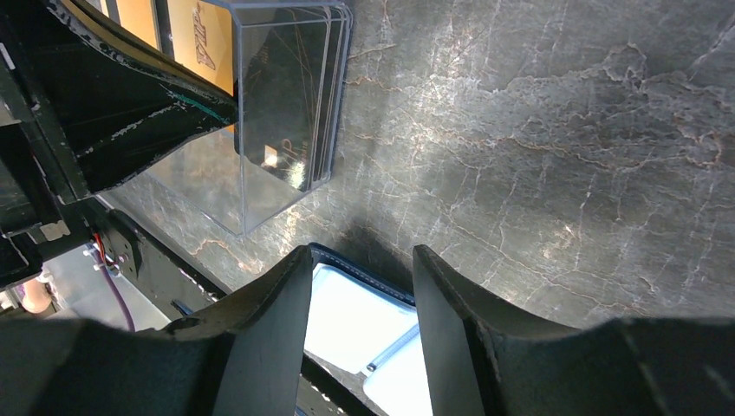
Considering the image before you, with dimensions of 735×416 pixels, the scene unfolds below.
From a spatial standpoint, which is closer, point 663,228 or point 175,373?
point 175,373

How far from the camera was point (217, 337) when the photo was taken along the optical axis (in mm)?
58

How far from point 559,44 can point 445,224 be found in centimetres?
8.7

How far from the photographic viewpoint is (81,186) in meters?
0.149

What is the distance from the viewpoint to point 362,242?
0.707 ft

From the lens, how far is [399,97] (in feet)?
0.536

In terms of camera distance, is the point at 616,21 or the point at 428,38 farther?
the point at 428,38

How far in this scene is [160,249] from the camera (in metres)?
0.385

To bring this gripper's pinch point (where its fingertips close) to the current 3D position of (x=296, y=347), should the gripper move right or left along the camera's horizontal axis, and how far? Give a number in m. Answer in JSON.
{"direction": "left", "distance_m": 0.020}

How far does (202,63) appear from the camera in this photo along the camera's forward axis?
0.671ft

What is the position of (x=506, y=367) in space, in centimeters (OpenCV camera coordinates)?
(1.9, 2.1, 5.1)

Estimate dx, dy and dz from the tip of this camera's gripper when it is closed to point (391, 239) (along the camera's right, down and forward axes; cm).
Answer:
(1.5, -0.1, 5.2)

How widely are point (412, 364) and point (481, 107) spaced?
0.153 meters

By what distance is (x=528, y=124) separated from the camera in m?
0.139

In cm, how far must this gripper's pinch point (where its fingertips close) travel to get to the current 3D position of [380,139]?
5.9

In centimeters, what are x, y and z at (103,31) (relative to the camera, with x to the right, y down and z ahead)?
(-9.2, -6.3, 13.1)

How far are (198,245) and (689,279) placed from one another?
335 millimetres

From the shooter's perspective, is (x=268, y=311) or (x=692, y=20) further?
(x=692, y=20)

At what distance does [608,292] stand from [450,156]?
0.084m

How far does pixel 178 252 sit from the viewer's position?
375 millimetres

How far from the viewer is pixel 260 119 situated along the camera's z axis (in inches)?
6.19

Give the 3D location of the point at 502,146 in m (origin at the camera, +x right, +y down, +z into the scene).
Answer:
(0.054, -0.025, 0.148)

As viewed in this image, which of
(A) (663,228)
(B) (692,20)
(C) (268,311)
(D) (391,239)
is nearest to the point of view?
(C) (268,311)

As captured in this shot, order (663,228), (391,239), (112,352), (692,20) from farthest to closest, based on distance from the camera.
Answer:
(391,239) > (663,228) > (692,20) > (112,352)

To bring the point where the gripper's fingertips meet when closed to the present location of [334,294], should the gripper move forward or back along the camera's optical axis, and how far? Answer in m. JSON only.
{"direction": "forward", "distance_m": 0.060}

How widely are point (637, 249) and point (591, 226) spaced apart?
0.056ft
